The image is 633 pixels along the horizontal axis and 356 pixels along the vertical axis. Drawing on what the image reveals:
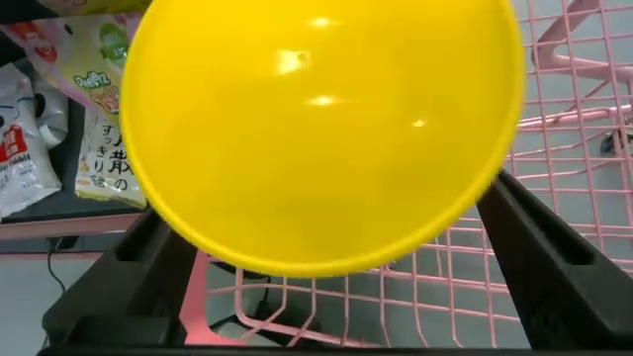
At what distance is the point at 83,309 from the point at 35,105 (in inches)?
24.34

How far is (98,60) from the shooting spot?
28.2 centimetres

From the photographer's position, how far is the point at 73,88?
1.072 feet

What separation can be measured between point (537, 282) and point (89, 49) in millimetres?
347

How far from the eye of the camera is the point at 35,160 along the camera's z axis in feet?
1.648

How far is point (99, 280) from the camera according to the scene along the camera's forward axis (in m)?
0.072

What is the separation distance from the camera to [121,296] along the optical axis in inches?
2.69

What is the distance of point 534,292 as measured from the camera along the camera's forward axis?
0.277 feet

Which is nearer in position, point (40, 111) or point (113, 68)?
point (113, 68)

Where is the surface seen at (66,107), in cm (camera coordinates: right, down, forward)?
(-41.2, -12.0, 54.1)

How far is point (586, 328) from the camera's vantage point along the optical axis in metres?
0.068

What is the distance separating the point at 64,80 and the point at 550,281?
408 mm

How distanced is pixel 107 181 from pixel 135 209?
57 mm

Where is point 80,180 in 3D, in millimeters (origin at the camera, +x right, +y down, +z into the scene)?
(-338, 2, 471)

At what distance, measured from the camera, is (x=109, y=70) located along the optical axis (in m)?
0.284

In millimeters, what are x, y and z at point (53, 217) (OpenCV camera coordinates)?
(-411, 59, 514)

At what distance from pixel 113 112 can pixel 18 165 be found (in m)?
0.294

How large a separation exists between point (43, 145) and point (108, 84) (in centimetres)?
31.6

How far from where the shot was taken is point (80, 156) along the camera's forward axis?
47.7 cm
